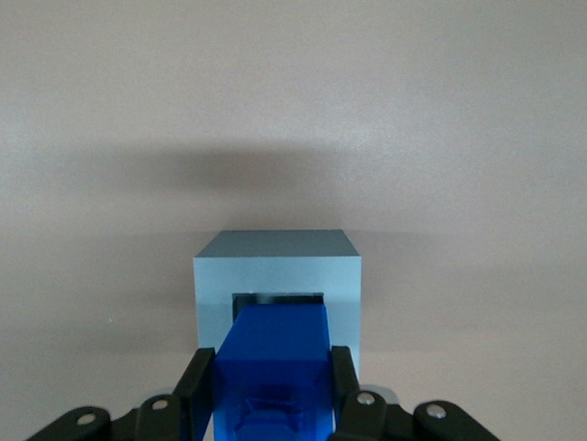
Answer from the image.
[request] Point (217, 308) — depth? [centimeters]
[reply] Around 20.7 cm
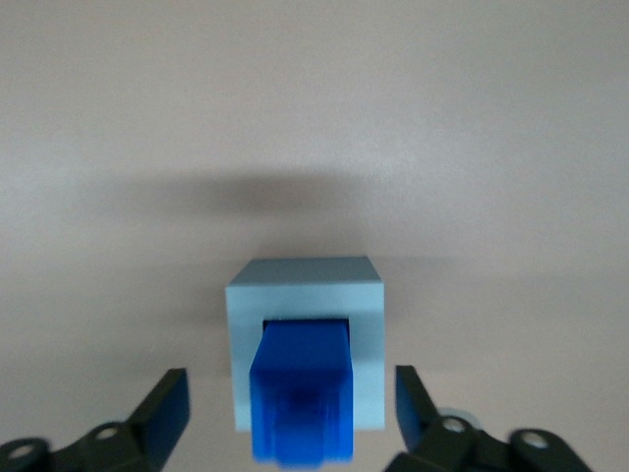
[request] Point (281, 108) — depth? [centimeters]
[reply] Around 29.1 cm
